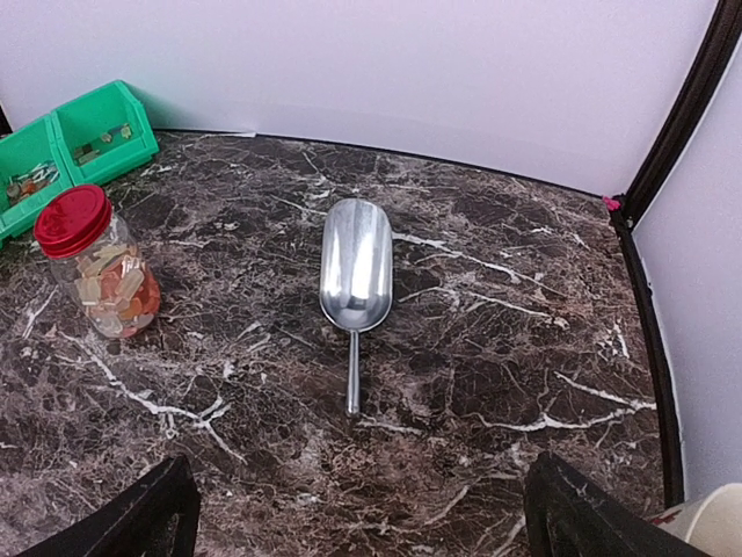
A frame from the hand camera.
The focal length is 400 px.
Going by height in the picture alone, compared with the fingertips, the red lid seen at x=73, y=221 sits higher.
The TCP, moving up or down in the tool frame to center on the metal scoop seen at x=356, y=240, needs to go 0.02 meters down.
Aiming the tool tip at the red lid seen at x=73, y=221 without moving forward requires 0.20 meters left and 0.03 meters up.
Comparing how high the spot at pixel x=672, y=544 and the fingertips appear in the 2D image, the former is lower.
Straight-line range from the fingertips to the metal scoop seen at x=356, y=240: 0.24 meters.
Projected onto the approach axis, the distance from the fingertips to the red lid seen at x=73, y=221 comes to 0.16 meters.
